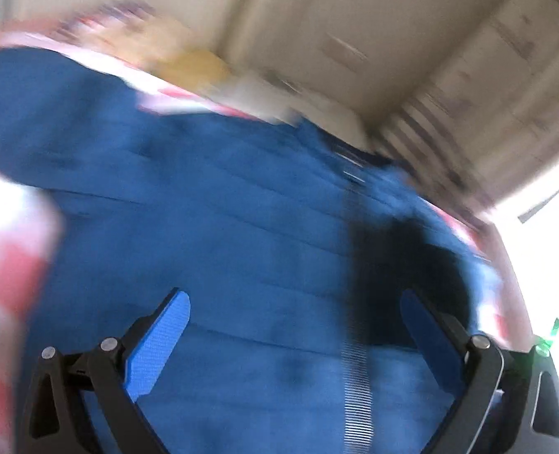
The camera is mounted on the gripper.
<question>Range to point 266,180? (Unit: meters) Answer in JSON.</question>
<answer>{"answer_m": 0.272}</answer>
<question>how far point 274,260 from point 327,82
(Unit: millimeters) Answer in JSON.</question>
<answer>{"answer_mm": 927}</answer>
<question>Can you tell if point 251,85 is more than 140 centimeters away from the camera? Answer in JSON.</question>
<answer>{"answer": false}</answer>
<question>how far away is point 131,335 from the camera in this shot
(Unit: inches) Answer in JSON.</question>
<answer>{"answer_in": 2.9}</answer>
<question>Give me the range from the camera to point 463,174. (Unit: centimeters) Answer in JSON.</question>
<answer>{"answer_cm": 57.7}</answer>
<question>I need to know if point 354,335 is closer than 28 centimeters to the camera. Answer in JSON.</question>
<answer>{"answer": true}</answer>
